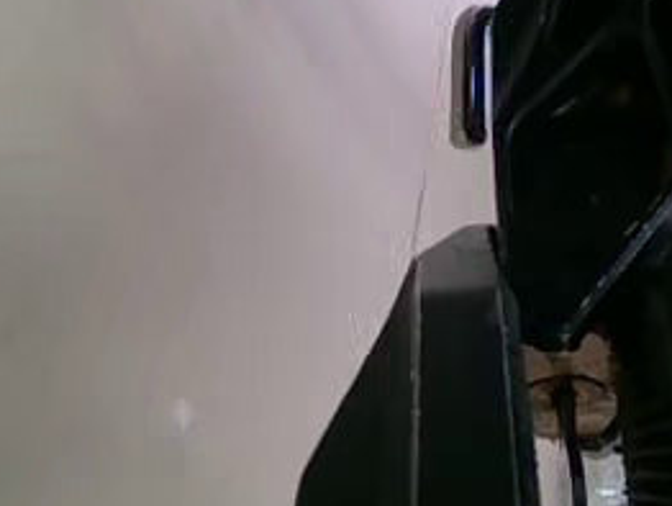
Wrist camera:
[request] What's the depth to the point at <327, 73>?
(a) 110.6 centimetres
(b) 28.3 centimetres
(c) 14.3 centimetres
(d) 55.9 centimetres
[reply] b
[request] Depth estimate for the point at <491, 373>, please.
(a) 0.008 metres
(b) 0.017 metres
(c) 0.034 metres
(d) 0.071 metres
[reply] d
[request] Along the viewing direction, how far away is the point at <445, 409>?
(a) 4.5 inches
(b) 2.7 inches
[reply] b
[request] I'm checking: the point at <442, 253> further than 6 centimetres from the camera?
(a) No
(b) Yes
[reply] b
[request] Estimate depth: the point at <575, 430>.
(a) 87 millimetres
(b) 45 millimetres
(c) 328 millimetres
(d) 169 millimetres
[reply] a
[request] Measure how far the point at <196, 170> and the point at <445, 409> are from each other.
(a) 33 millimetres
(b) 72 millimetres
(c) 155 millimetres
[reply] c
